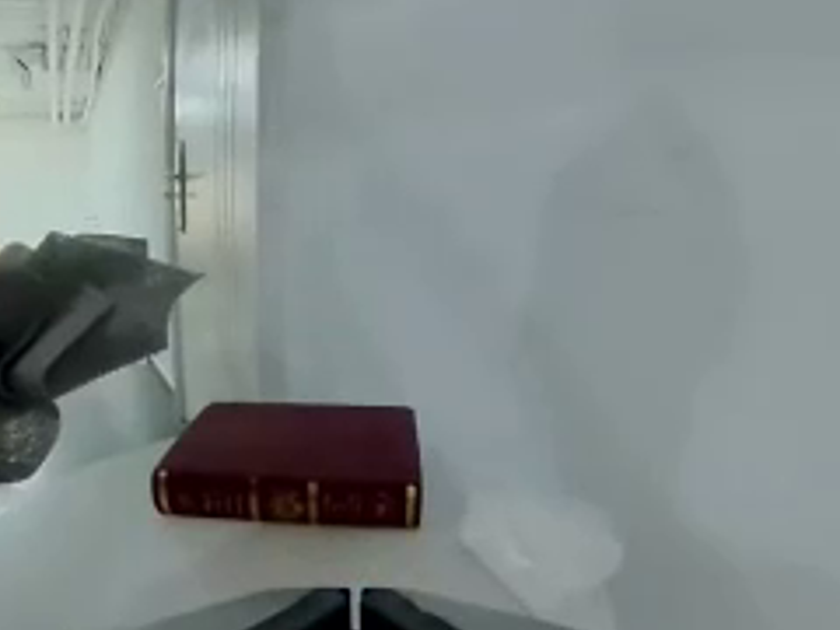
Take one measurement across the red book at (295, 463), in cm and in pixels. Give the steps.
Physical span ≈ 21.8 cm
Opposite edges: (163, 459), (418, 468)
Span in the image = √((418 − 163)² + (468 − 459)²) = 255 px
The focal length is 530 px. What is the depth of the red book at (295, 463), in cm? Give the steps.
Depth = focal length × physical span ÷ span in the image = 530 × 21.8 ÷ 255 = 45.3 cm
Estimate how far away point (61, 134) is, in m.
3.920
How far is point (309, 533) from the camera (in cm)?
41.6
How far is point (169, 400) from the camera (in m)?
2.638
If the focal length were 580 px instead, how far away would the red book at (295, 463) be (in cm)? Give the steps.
Depth = focal length × physical span ÷ span in the image = 580 × 21.8 ÷ 255 = 49.6 cm
